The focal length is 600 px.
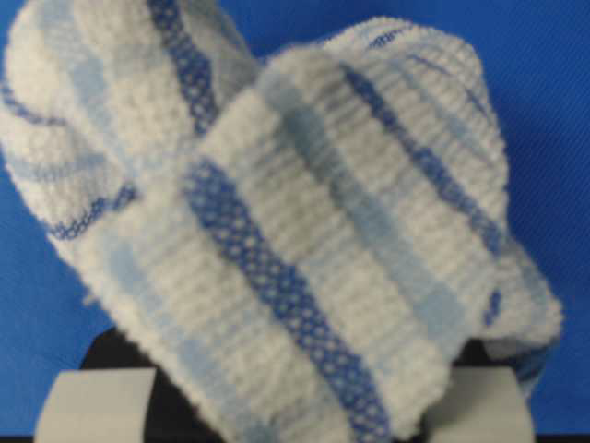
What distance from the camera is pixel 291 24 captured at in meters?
0.159

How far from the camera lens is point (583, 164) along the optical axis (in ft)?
0.527
